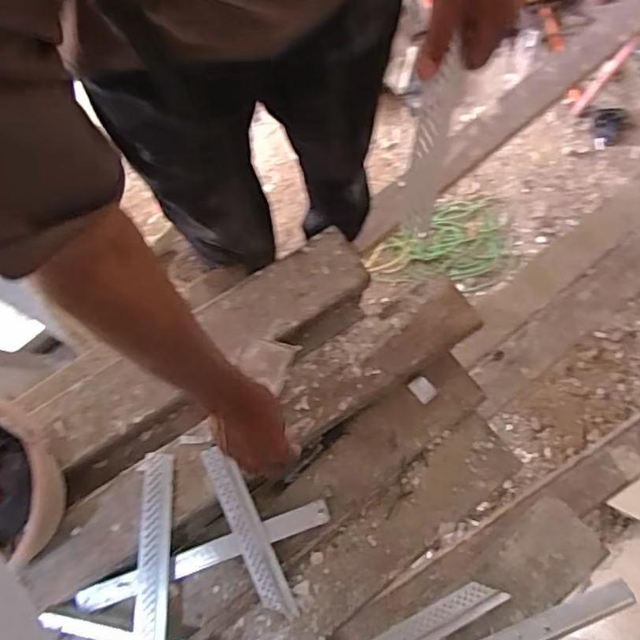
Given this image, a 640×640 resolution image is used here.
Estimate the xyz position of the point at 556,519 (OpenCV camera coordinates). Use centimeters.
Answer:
(31.7, 26.8, 80.1)

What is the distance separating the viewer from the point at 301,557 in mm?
793

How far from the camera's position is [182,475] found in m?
0.774

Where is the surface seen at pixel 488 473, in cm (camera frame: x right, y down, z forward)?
(23.3, 21.2, 82.4)

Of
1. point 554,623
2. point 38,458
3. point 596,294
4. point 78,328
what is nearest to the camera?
point 38,458

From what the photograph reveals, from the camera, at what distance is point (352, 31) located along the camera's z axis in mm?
658

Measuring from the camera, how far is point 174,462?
2.559 feet

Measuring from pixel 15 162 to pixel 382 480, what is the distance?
2.187 ft

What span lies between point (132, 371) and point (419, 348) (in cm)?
39.9

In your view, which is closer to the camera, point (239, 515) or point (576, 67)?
point (239, 515)

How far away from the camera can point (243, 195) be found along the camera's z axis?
0.814 meters

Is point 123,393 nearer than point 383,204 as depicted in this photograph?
Yes

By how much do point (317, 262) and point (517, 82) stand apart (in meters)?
0.955

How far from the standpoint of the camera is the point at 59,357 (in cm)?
217.2

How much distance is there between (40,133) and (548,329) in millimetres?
1203

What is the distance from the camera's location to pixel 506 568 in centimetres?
78.1

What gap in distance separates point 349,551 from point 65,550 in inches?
14.25

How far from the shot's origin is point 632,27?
5.334 ft

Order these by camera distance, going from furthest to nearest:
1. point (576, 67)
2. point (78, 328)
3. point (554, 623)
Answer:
point (576, 67), point (78, 328), point (554, 623)

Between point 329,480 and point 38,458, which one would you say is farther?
point 329,480

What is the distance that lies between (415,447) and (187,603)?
0.370m

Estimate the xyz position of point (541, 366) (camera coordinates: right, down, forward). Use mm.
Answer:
(467, 98, 1265)

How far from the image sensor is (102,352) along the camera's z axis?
2.928ft
